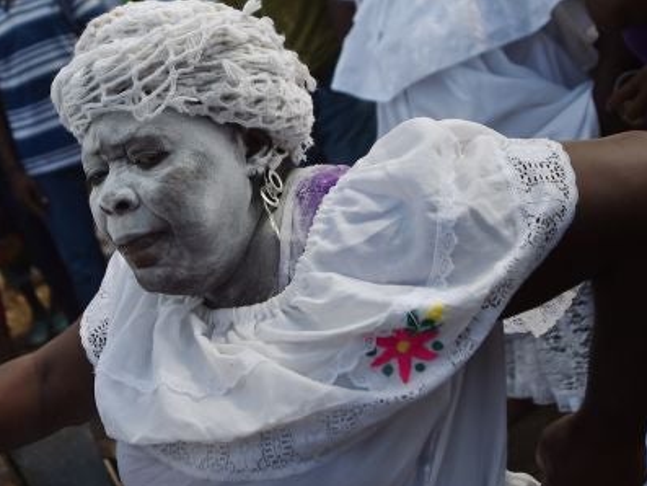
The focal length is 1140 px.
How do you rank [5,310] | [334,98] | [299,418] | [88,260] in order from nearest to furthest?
[299,418]
[334,98]
[88,260]
[5,310]

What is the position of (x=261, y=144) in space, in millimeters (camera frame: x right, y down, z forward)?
(-97, -154, 1783)

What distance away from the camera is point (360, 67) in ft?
12.5

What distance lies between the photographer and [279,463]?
5.13 feet

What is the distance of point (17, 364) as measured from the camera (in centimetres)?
198

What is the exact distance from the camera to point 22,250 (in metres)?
6.47

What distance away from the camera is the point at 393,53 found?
144 inches

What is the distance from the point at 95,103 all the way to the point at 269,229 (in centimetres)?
34

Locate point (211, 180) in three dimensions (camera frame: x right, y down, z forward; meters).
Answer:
(-0.17, -0.09, 1.68)

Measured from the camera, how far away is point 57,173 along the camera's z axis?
5542mm

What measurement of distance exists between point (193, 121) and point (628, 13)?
104 cm

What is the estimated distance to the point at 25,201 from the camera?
5722 millimetres

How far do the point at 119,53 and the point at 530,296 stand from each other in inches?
27.3

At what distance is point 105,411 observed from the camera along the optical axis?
5.54 feet

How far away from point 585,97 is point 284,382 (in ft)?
7.51

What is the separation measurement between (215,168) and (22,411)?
0.61 metres

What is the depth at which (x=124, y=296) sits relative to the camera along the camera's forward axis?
1834mm

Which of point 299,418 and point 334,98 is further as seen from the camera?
point 334,98

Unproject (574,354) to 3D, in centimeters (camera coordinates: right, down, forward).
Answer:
(43, 19, 209)

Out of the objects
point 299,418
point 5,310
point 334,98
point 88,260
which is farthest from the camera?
point 5,310

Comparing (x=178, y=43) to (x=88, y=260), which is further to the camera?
(x=88, y=260)

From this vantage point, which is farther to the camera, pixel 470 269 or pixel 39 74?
pixel 39 74

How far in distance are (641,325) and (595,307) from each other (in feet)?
0.23
